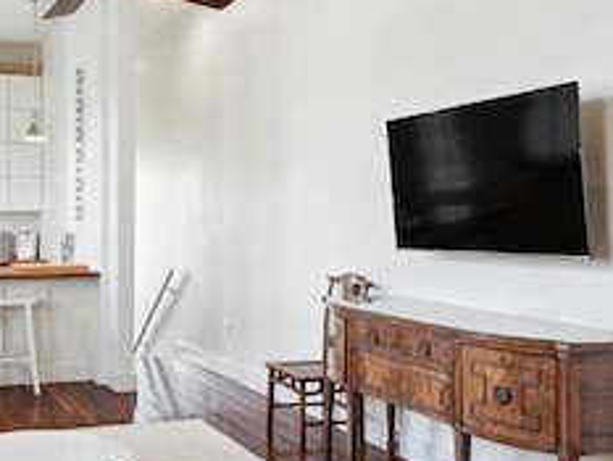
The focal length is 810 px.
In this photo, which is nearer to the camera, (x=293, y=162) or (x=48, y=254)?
(x=293, y=162)

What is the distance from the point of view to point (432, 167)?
13.8 ft

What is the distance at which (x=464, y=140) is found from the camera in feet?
13.1

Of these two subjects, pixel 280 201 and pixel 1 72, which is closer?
pixel 280 201

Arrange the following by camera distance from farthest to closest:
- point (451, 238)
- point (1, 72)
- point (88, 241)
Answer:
point (1, 72) > point (88, 241) > point (451, 238)

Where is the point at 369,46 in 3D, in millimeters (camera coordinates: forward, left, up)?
(4858, -322, 1055)

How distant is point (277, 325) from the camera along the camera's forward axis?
5771 mm

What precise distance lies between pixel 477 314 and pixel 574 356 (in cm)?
80

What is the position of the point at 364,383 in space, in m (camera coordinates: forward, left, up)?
(4.13, -0.25, -0.75)

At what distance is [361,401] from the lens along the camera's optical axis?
4351 mm

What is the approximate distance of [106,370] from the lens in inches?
245

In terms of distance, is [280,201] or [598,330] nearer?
[598,330]

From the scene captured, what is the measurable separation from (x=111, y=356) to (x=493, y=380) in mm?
3618

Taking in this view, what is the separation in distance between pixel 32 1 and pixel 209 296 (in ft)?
9.99

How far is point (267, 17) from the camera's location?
585cm

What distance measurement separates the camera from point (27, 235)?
8097 mm

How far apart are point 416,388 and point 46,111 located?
6.04 meters

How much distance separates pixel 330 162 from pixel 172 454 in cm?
202

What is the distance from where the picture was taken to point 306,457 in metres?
4.54

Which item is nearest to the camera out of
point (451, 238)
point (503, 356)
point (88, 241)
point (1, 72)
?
point (503, 356)

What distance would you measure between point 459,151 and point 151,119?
4570 millimetres

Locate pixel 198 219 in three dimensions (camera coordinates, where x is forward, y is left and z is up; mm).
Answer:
(7021, 959, 91)

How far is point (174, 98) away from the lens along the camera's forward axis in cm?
736
